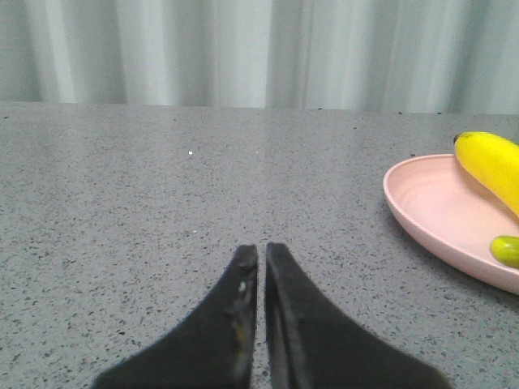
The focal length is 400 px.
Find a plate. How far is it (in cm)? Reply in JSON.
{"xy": [443, 208], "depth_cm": 34.3}
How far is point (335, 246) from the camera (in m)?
0.29
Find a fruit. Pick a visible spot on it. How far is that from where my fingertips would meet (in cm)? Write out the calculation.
Where the fingertips would meet: pixel (258, 291), depth ≈ 11.6 cm
Fruit: pixel (503, 246), depth ≈ 22.5 cm
Ahead = object depth - fingertip depth = 22.5 - 11.6 = 10.9 cm
Right of the fingertips ≈ 13.7 cm
Down from the fingertips ≈ 0.5 cm
Distance = √(ahead² + right² + down²) = √(10.9² + 13.7² + 0.5²) = 17.5 cm
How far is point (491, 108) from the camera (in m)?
0.66
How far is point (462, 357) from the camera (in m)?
0.20
